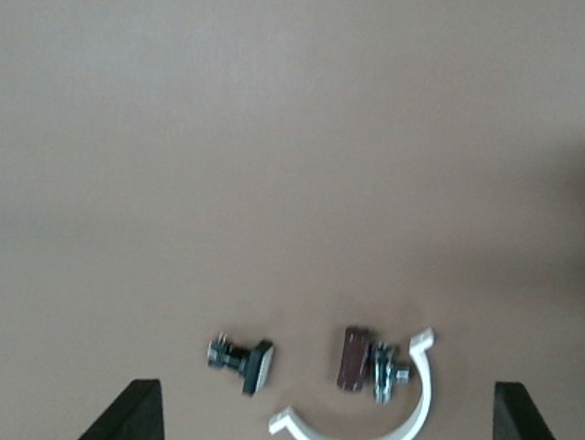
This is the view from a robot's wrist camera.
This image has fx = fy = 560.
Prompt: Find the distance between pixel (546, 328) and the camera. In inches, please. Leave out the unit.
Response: 21.7

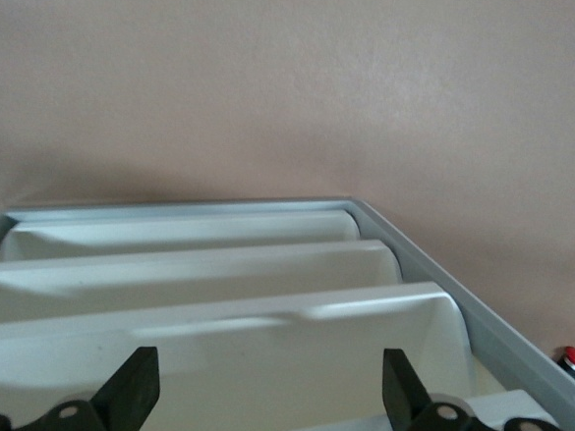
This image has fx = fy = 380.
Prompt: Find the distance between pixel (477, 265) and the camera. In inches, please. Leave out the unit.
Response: 16.0

